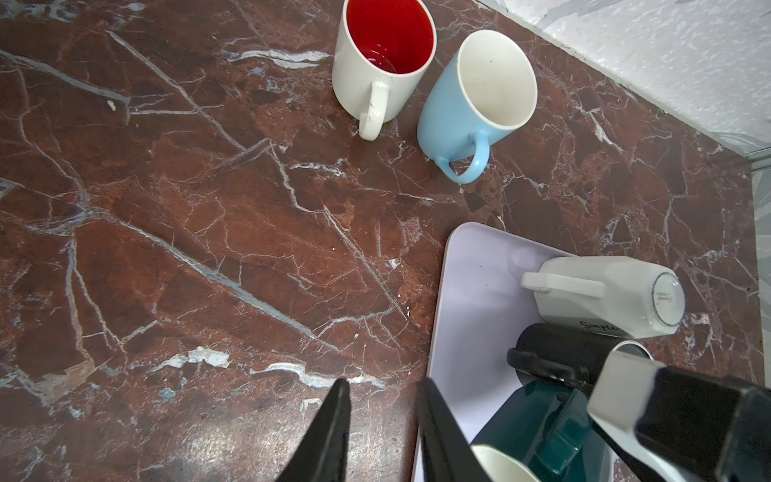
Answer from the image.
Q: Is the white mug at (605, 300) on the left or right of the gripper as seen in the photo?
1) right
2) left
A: 1) right
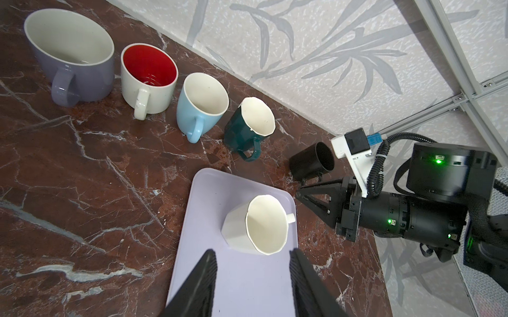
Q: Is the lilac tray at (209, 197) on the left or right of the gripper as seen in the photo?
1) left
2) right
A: 1) left
